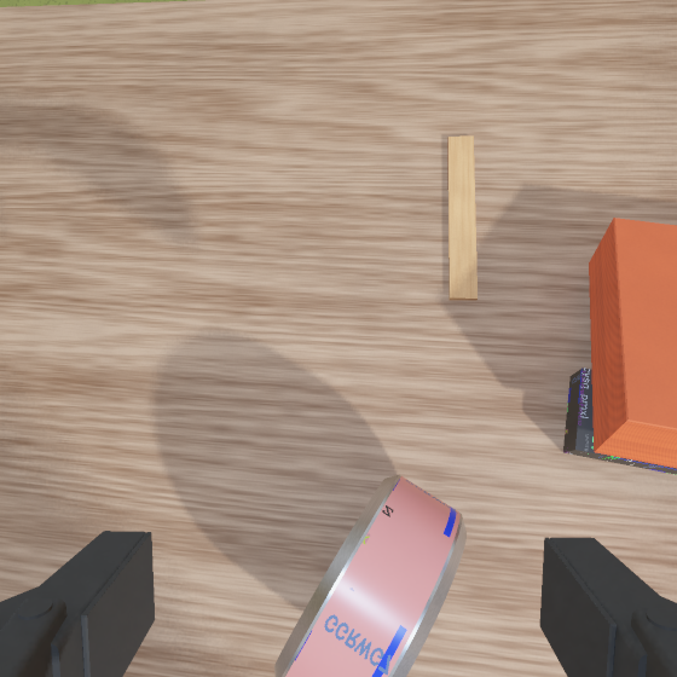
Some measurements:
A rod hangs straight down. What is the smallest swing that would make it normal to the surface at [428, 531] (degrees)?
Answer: 48°
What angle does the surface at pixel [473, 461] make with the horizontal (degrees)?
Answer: 0°
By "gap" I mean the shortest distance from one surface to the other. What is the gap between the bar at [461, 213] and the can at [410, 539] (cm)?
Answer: 10 cm
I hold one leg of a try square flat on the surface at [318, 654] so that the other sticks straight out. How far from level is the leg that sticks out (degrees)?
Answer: 68°
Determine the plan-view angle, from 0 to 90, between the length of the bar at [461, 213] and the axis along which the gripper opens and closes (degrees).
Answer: 88°
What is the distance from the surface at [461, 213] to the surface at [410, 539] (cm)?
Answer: 18 cm
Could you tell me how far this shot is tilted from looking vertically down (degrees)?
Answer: 18°
